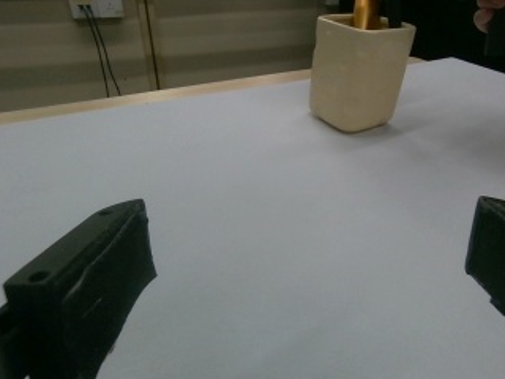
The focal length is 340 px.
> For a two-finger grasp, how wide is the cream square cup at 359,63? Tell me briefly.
roughly 0.096 m
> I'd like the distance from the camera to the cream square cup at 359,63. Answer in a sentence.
It's about 0.329 m away.
